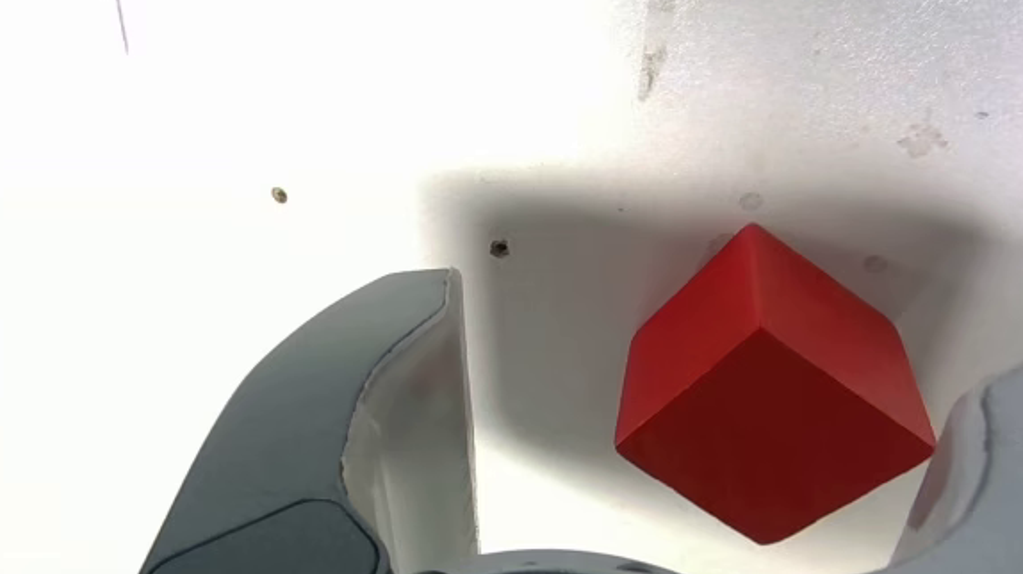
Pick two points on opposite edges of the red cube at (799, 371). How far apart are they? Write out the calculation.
True span ≈ 5.5 cm
Edge pixels: (699, 508), (855, 295)
Span in pixels = √((855 - 699)² + (508 - 295)²) = 264 px
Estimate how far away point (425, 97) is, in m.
0.151
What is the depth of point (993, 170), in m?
0.127
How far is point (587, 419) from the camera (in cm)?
19.0
